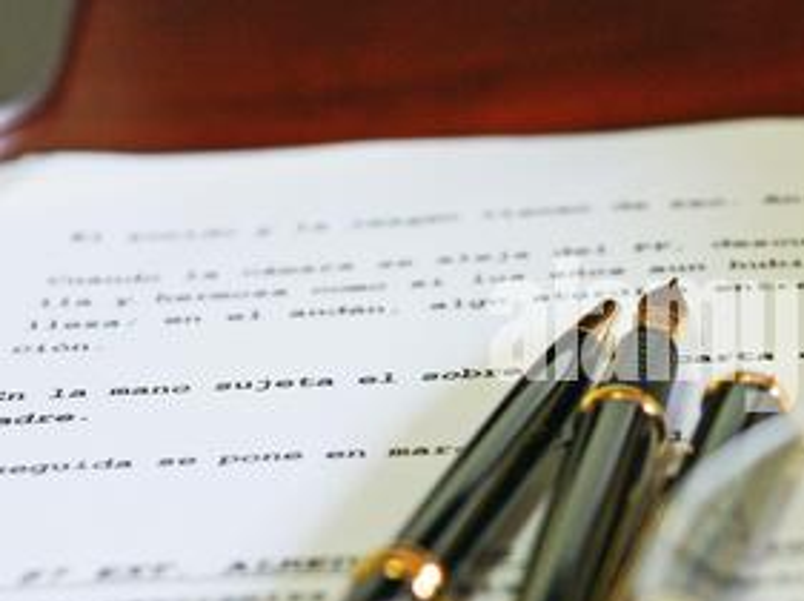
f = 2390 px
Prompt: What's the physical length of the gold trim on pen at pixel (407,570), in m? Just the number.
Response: 0.011

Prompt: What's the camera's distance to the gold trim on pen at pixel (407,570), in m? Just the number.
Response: 0.302

